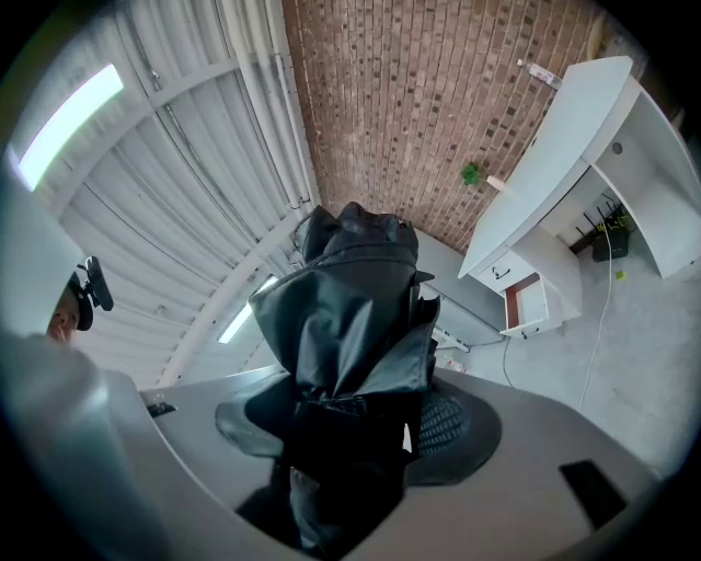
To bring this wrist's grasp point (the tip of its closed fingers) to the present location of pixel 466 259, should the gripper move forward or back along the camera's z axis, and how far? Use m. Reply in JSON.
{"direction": "forward", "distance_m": 0.843}

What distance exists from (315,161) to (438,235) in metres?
1.560

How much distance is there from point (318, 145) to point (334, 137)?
0.264 metres

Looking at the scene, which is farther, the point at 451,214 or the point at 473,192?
the point at 451,214

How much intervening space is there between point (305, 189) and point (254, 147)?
0.736m

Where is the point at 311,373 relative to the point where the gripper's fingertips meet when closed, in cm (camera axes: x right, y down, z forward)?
(-1.4, -0.6, -3.0)

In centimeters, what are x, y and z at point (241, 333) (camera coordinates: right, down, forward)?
(-208.4, 98.4, 266.2)

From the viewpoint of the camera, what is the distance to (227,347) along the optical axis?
96.39 inches

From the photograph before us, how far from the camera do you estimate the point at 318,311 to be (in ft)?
0.264

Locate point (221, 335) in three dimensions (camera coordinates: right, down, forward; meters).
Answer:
(-1.715, 0.717, 1.762)

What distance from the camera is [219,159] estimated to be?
43.22 inches

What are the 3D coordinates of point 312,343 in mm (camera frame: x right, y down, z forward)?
(-20, 31, 78)

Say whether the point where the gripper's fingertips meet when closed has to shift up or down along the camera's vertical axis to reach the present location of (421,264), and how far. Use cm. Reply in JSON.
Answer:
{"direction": "up", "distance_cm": 19.1}

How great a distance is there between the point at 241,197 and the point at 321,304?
214.7cm

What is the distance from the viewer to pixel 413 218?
1511 millimetres

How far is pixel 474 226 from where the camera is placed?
114.5 centimetres

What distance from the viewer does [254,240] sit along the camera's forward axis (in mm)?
2034

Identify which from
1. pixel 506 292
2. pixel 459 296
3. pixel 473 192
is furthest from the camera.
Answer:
pixel 459 296

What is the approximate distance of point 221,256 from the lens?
1.687 m

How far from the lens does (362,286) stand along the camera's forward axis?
7.8 centimetres

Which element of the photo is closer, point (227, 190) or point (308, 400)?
point (308, 400)

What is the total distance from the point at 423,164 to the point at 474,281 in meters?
1.052

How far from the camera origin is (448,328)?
1.463 metres

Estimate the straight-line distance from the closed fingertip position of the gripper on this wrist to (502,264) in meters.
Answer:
0.982

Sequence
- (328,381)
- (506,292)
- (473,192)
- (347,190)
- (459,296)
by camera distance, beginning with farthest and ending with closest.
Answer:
(347,190) → (459,296) → (473,192) → (506,292) → (328,381)

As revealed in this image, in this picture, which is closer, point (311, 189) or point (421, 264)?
point (421, 264)

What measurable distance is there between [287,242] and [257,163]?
1.299 meters
